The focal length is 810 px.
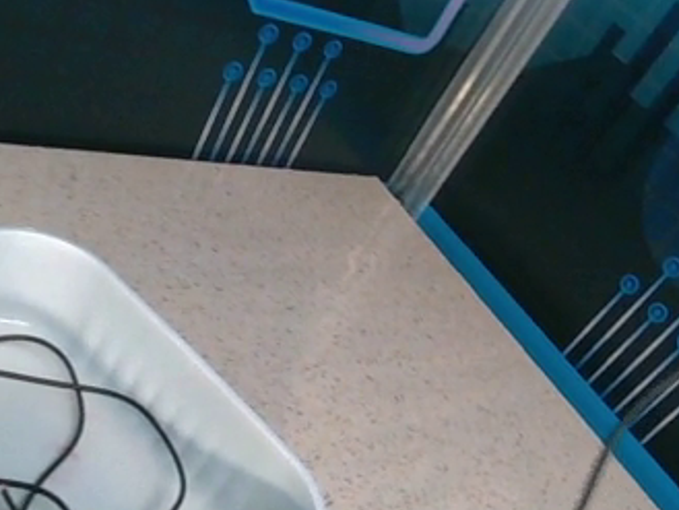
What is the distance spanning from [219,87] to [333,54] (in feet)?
0.37

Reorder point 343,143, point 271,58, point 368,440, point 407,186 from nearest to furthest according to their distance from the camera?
1. point 368,440
2. point 271,58
3. point 343,143
4. point 407,186

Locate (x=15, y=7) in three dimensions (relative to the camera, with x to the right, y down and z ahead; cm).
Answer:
(-21.8, -16.6, 54.0)

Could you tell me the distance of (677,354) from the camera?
0.71 metres

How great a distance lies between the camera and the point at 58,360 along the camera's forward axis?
450 mm

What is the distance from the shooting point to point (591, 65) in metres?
0.78

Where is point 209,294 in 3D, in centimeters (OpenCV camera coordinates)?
(-9.4, 2.9, 57.8)

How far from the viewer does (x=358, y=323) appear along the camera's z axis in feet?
2.12

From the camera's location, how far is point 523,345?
79.2 centimetres

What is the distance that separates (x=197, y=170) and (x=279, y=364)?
0.23 meters

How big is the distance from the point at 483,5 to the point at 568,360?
13.95 inches

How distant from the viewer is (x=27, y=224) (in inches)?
21.17

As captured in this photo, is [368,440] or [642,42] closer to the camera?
[368,440]

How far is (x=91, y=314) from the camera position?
45.0cm

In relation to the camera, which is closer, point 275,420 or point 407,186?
point 275,420

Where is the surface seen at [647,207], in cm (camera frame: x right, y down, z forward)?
(27.6, -4.2, 73.6)

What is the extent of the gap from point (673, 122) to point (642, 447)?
11.47 inches

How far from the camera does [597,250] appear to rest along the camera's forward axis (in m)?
0.77

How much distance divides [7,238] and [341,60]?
0.40 metres

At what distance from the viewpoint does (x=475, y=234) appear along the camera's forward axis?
872 mm

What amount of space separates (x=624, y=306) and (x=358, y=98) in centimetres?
31.9

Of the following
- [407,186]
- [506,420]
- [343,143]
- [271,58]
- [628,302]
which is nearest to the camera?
[506,420]

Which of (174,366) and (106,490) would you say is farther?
(174,366)
